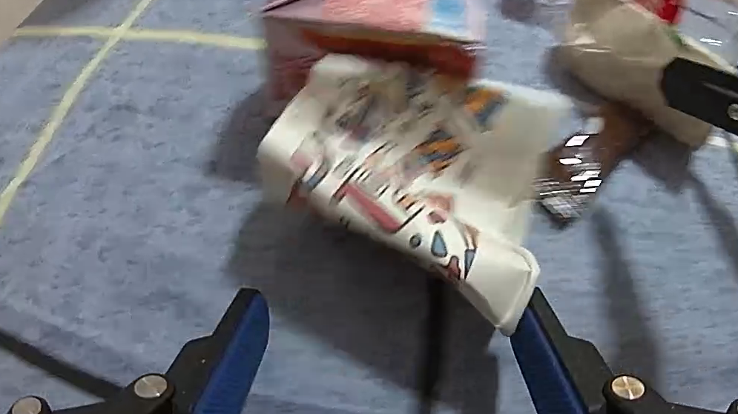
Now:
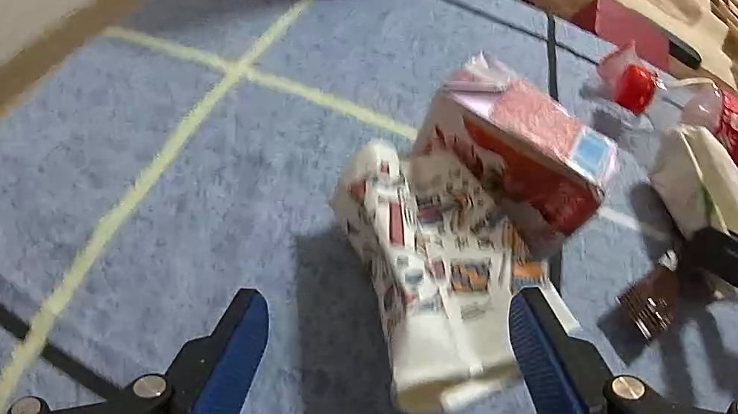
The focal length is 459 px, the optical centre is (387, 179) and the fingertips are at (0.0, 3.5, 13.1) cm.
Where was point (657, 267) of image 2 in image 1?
[577, 135]
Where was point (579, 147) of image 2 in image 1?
[434, 10]
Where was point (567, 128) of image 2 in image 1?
out of view
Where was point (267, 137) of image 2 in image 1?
[137, 86]
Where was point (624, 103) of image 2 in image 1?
out of view
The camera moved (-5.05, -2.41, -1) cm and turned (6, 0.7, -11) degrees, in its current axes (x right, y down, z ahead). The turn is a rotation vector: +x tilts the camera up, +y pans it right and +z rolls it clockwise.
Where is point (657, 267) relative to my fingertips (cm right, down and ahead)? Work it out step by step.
Same point in image 1: (577, 135)
Lens distortion: too large to triangulate
Depth: about 18.0 cm
Right of the camera: about 12.3 cm
Down from the camera: about 4.0 cm
From the fingertips = (right, down, depth) - fingertips = (12.3, 4.0, 18.0) - (0.0, 3.5, 13.1) = (12.3, 0.5, 4.9) cm
Would the fingertips close on that exact spot? no
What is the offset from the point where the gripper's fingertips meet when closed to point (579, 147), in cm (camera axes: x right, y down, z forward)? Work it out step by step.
Same point in image 1: (434, 10)
Lens distortion: too large to triangulate
Depth: about 15.1 cm
Right of the camera: about 6.8 cm
Down from the camera: about -1.1 cm
From the fingertips = (right, down, depth) - fingertips = (6.8, -1.1, 15.1) - (0.0, 3.5, 13.1) = (6.8, -4.6, 2.0) cm
Would the fingertips close on that exact spot? no
